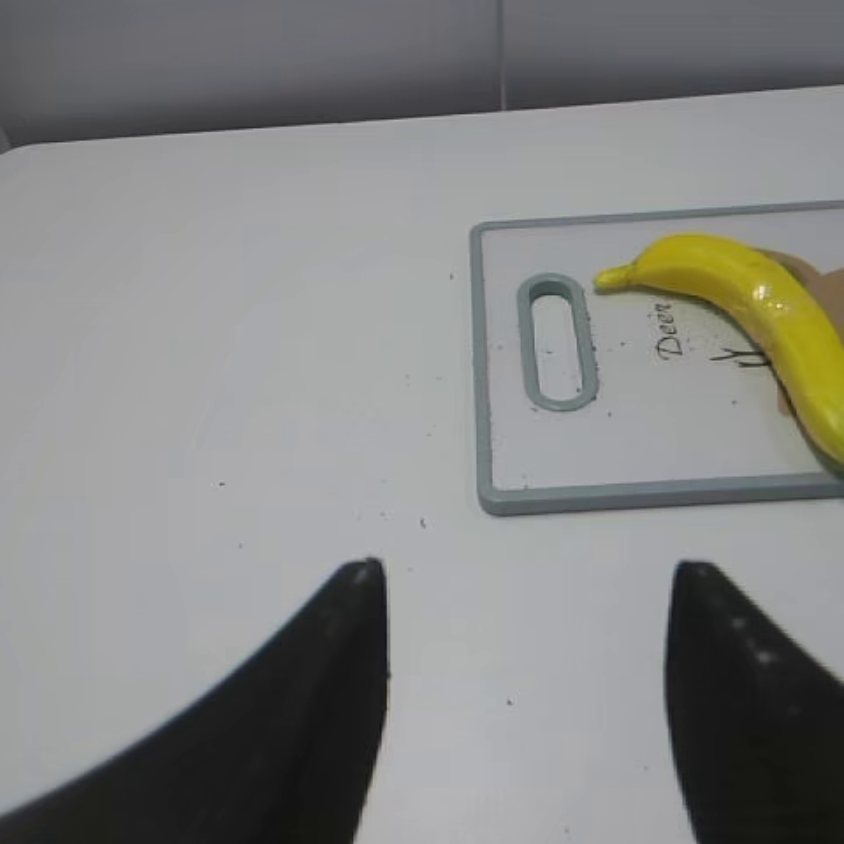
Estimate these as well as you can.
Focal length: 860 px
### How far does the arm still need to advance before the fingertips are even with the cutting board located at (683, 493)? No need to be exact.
The forward offset of the cutting board located at (683, 493) from the gripper's fingertips along the gripper's pointing direction is 26cm.

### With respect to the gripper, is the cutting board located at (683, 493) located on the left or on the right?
To line up with the cutting board located at (683, 493), the gripper must shift right.

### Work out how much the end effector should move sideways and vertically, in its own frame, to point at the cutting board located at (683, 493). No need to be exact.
In gripper coordinates, pointing the fingers straight at the cutting board located at (683, 493) calls for a shift of 8cm right and 12cm down.

